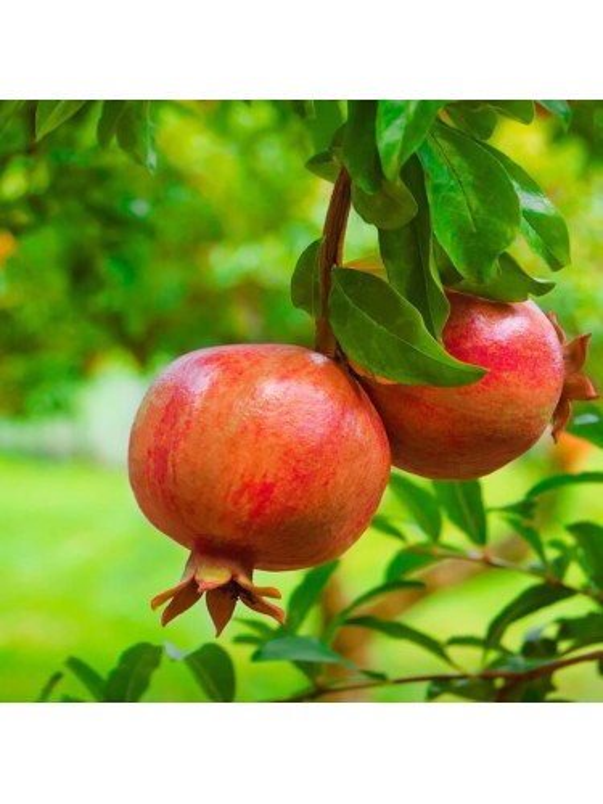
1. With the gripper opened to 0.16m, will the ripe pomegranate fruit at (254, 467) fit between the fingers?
yes
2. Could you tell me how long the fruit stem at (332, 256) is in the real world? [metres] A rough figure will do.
approx. 0.07m
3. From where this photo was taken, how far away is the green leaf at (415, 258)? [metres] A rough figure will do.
approx. 0.62m
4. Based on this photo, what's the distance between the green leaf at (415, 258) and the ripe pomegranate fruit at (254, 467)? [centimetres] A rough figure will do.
approx. 10cm
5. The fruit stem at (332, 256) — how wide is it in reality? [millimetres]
approx. 7mm
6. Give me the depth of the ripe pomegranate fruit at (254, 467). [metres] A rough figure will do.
approx. 0.58m
